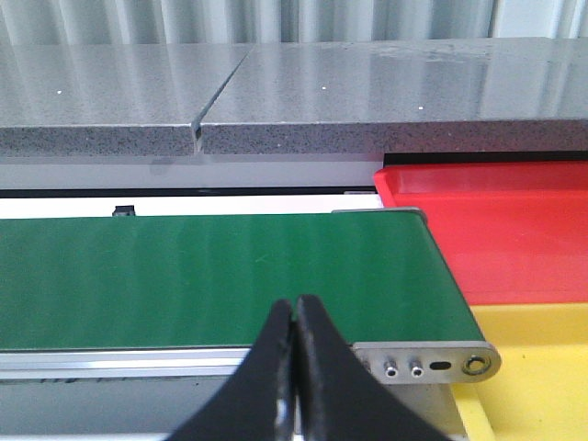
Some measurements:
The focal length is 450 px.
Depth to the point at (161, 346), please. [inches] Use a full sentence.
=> From the viewpoint of this photo, the point at (161, 346) is 10.0 inches away.
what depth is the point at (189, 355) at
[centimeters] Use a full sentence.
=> The point at (189, 355) sits 25.3 centimeters from the camera.
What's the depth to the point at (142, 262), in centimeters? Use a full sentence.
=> The camera is separated from the point at (142, 262) by 32.6 centimeters.
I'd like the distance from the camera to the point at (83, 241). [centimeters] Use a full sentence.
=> From the viewpoint of this photo, the point at (83, 241) is 35.3 centimeters away.
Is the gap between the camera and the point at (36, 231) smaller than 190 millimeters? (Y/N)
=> N.
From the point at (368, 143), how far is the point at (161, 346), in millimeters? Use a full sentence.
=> The point at (368, 143) and the point at (161, 346) are 350 millimeters apart.
